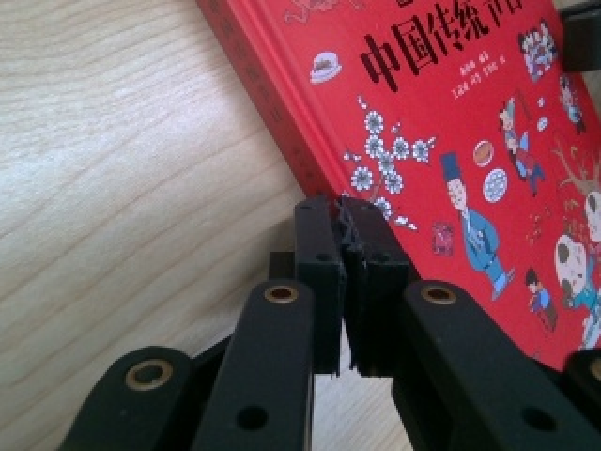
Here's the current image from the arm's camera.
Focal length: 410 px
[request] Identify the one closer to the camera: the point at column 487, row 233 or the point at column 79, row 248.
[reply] The point at column 79, row 248
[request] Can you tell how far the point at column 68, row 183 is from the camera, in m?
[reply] Around 0.080m
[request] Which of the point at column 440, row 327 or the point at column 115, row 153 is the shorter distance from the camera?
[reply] The point at column 440, row 327
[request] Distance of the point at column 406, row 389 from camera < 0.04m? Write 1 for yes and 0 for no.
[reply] 0
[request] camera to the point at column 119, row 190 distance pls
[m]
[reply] Around 0.086m
